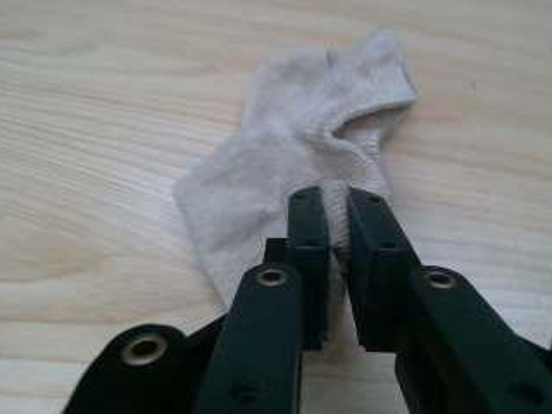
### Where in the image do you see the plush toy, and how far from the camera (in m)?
No plush toy in this image.

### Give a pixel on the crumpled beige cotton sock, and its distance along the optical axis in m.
(309, 137), 0.135 m

